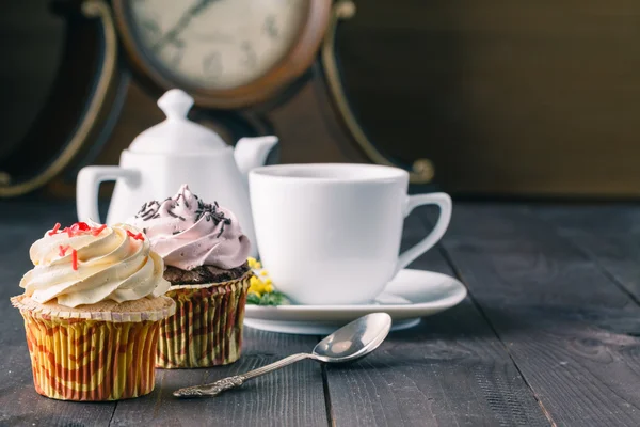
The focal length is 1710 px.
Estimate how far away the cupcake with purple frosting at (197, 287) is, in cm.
80.2
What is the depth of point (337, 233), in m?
0.866
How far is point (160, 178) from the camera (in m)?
0.920
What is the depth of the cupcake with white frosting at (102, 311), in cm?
74.7
